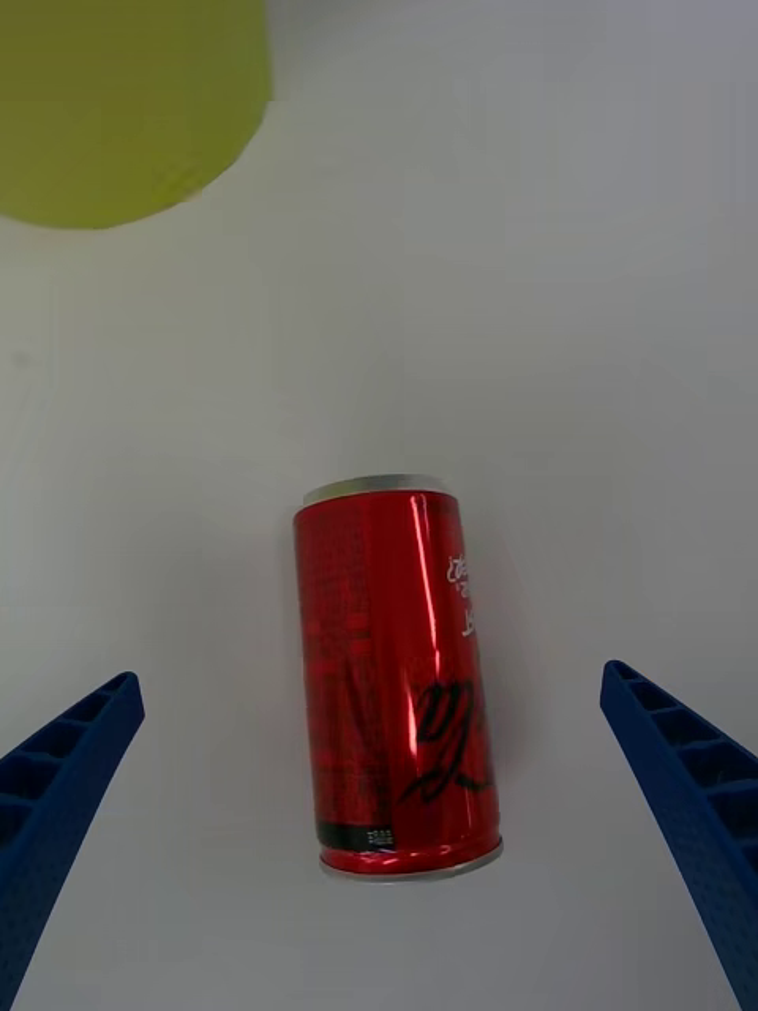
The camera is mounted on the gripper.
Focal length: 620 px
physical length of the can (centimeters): 10.4
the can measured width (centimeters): 5.0
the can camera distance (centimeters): 16.4
